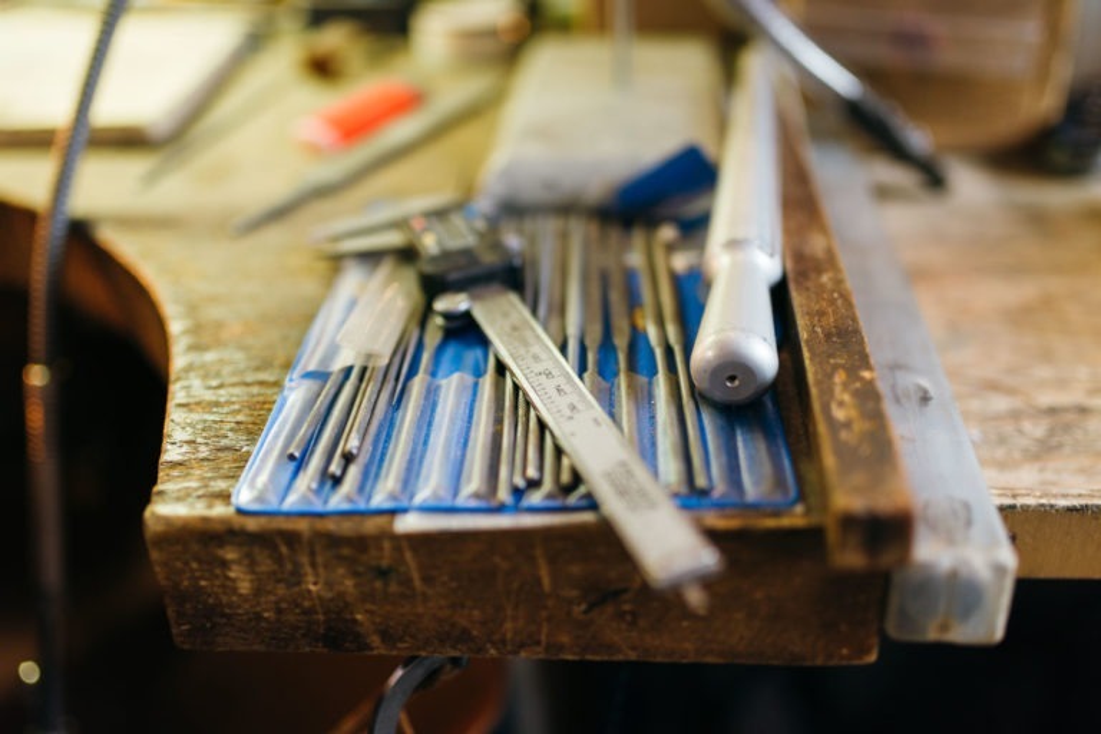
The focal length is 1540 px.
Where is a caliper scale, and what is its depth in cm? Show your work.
Pixel: (561, 400)
Endpoints: (429, 217), (704, 607)
Size in pixels = sqrt((704 - 429)^2 + (607 - 217)^2) = 477 px
Actual size ≈ 13.6 cm
Depth = focal length * actual size / size in pixels = 1540 * 13.6 / 477 = 43.9 cm
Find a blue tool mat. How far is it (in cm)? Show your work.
Pixel: (460, 425)
Endpoints: (267, 425), (779, 425)
Size in pixels = 779 - 267 = 512 px
Actual size ≈ 14.4 cm
Depth = focal length * actual size / size in pixels = 1540 * 14.4 / 512 = 43.3 cm
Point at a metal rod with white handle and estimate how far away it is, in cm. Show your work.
Pixel: (744, 244)
Endpoints: (730, 402), (759, 43)
Size in pixels = sqrt((759 - 730)^2 + (402 - 43)^2) = 360 px
Actual size ≈ 11.2 cm
Depth = focal length * actual size / size in pixels = 1540 * 11.2 / 360 = 47.9 cm
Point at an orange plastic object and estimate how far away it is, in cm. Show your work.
Pixel: (357, 113)
Endpoints: (300, 139), (419, 89)
Size in pixels = sqrt((419 - 300)^2 + (139 - 89)^2) = 129 px
Actual size ≈ 5.7 cm
Depth = focal length * actual size / size in pixels = 1540 * 5.7 / 129 = 68.0 cm
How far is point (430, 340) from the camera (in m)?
0.482
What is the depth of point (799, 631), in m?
0.416
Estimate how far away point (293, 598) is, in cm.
42.2
